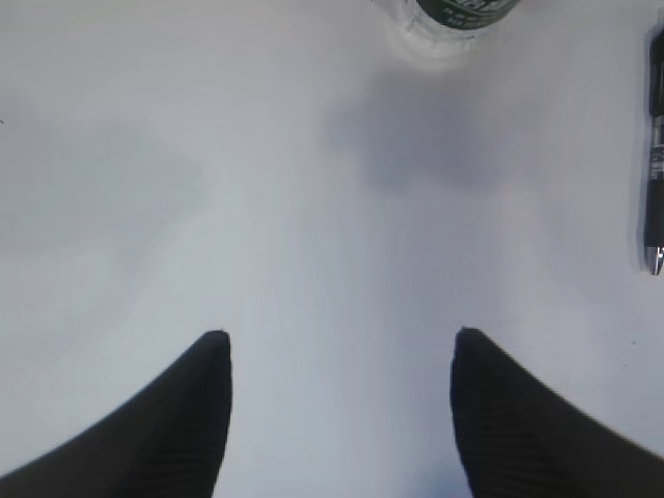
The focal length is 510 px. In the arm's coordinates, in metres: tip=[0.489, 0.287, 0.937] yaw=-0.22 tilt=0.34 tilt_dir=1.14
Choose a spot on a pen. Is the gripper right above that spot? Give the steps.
Pen: at (654, 233)
Going straight down, the gripper lands at: (315, 283)
Error right in the picture ≈ 0.181 m
Error up in the picture ≈ 0.027 m
Picture right, in the arm's axes = (cos(yaw), sin(yaw)) = (cos(-0.22), sin(-0.22)) = (0.976, -0.218)
Picture up, in the arm's axes = (-sin(yaw), cos(yaw)) = (0.218, 0.976)
Move = error right × picture right + error up × picture up = 0.181 × (0.976, -0.218) + 0.027 × (0.218, 0.976) = (0.183, -0.013) m
New position = tip + move = (0.489, 0.287) + (0.183, -0.013) = (0.672, 0.274) m
Length of the move = √(0.183² + (-0.013)²) = 0.183 m
Lined up (within 0.02 m)? 0.183 ≥ 0.02, so no
